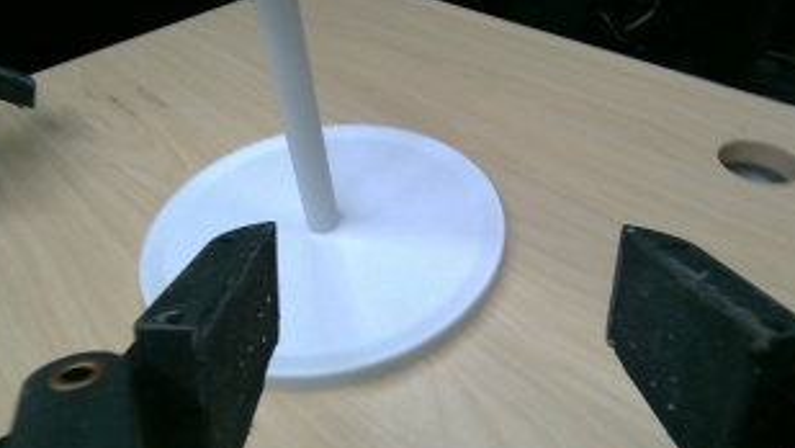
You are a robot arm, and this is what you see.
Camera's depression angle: 41 degrees
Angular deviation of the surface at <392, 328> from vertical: 87 degrees
